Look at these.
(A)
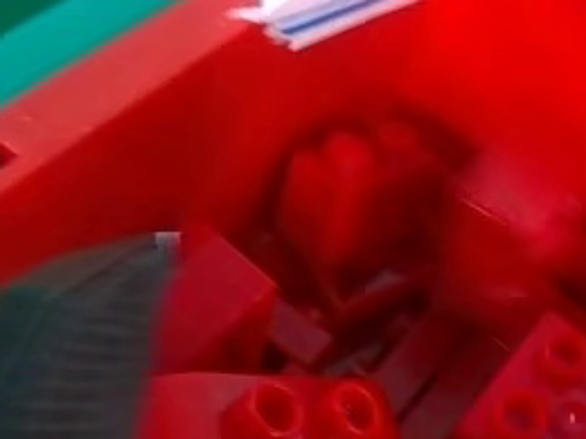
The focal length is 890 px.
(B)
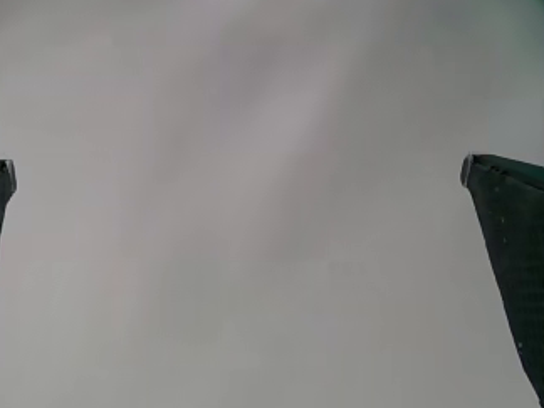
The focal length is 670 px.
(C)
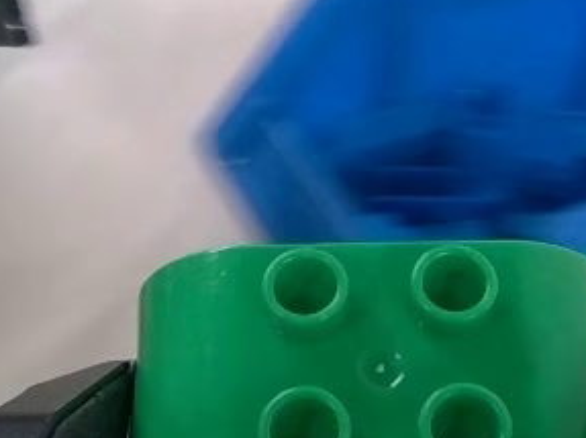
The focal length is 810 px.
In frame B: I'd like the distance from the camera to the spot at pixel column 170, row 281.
18.0 cm

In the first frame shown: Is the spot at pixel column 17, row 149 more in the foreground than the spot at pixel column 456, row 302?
yes

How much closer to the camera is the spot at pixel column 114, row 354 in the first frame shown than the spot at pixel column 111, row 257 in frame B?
9.6 cm

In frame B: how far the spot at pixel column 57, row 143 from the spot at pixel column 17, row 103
2.2 cm

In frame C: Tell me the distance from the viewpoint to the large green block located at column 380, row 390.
8.7 cm

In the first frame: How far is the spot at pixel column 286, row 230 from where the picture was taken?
18.3 cm

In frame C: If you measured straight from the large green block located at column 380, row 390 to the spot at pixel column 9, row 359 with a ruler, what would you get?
17.6 cm

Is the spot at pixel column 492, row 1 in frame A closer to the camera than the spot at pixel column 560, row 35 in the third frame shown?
yes

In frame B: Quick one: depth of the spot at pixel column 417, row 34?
22.2 cm

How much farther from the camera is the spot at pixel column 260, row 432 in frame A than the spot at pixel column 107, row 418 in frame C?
3.6 cm

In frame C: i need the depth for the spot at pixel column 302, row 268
9.4 cm

